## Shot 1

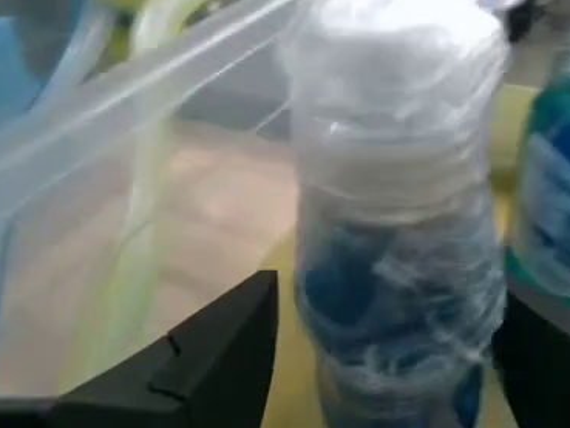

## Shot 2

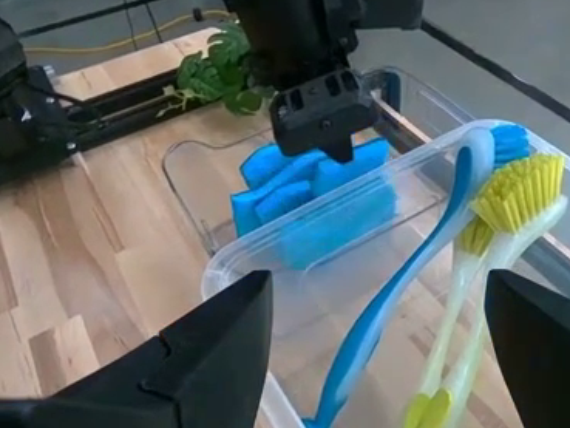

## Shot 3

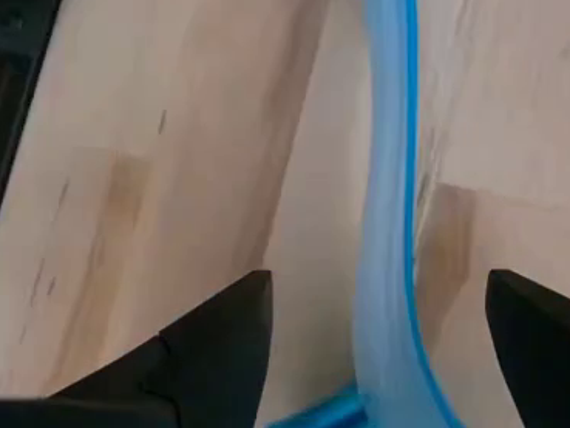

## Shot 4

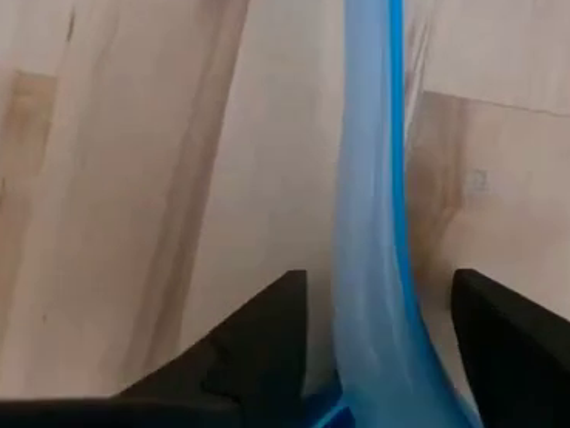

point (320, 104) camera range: 10.4 cm
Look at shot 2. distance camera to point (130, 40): 250.0 cm
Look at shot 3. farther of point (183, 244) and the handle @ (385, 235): point (183, 244)
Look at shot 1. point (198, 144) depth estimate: 38.9 cm
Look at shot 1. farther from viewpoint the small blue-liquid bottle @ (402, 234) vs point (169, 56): point (169, 56)
